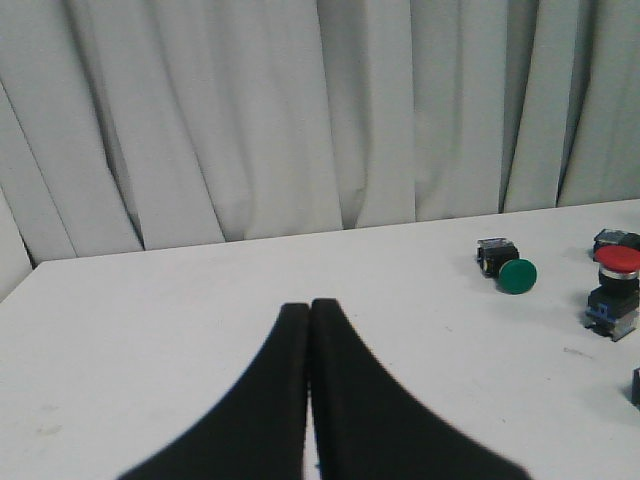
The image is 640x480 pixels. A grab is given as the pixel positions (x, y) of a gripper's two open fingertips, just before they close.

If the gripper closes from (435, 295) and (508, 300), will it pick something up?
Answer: No

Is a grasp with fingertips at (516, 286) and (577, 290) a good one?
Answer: No

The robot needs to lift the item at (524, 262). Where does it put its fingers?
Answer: [[486, 286], [546, 289]]

